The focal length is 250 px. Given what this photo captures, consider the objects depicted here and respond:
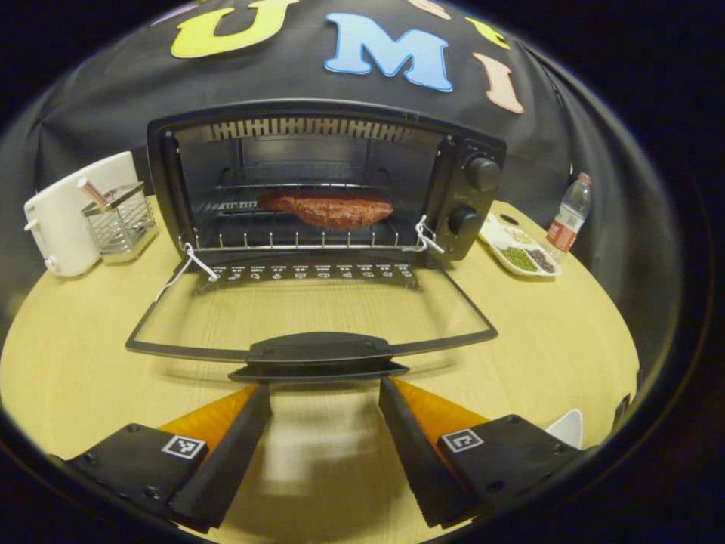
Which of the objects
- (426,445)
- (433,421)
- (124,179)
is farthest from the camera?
(124,179)

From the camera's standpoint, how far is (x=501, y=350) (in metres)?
0.218

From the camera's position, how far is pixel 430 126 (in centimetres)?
17.7

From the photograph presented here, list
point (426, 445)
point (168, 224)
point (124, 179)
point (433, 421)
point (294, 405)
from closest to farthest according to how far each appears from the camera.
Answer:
1. point (426, 445)
2. point (433, 421)
3. point (294, 405)
4. point (168, 224)
5. point (124, 179)

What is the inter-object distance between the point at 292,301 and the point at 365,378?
0.406 ft

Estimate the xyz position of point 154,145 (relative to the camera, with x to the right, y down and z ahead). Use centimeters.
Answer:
(-17.8, -13.5, 12.6)

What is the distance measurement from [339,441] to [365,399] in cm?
4.4

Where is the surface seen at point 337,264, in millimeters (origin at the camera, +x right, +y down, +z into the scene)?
(-28, -10, 281)

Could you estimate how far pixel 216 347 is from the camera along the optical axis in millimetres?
171

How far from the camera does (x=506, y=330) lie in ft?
0.797

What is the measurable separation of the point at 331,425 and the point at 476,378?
13.8cm

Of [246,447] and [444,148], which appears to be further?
[444,148]

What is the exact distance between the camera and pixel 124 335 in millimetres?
149

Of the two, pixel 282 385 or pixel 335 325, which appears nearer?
pixel 282 385

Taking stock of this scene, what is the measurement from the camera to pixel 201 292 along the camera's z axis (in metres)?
0.220

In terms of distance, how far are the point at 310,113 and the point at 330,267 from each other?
0.624ft

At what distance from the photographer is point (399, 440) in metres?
0.093

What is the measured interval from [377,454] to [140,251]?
16.76 inches

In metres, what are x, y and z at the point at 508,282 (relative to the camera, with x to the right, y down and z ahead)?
(0.225, 0.017, 0.320)

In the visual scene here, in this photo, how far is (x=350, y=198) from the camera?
243 mm

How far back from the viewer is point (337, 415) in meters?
0.149

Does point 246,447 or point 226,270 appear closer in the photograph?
point 246,447
